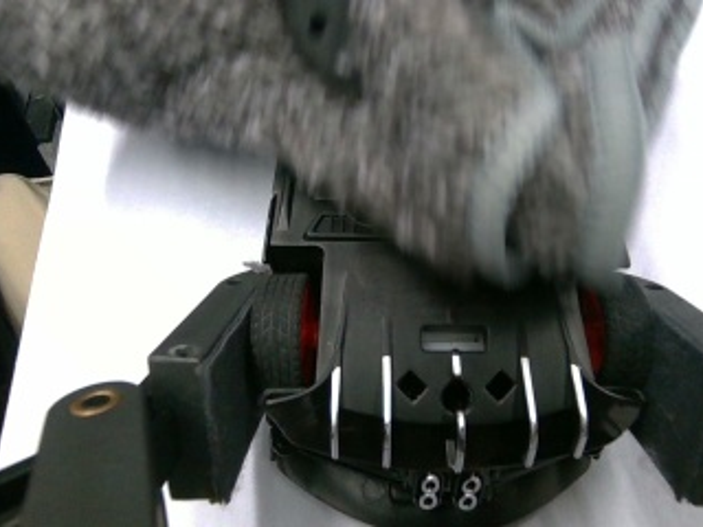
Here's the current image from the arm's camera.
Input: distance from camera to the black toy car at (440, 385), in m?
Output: Somewhere near 0.067 m.
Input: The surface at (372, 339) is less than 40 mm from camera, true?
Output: No.
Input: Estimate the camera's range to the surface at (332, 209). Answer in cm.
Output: 8.5 cm or so.
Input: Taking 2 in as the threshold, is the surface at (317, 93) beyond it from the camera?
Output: Yes.
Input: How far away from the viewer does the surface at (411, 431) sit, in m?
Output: That's 0.066 m.
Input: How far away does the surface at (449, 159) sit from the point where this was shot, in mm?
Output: 74 mm from the camera.
